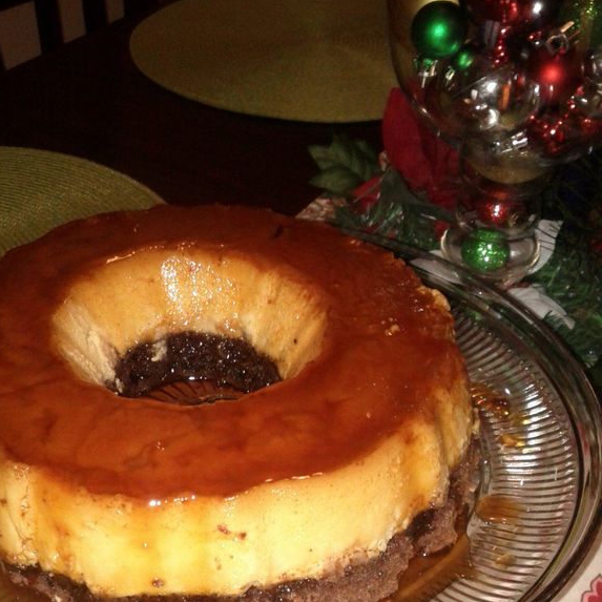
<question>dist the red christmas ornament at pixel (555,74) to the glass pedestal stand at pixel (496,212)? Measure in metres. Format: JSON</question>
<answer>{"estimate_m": 0.131}</answer>
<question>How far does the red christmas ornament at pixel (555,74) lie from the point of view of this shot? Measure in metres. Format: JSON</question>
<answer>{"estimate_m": 0.867}</answer>
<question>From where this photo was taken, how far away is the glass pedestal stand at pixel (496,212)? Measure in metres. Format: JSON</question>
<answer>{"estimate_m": 0.980}</answer>
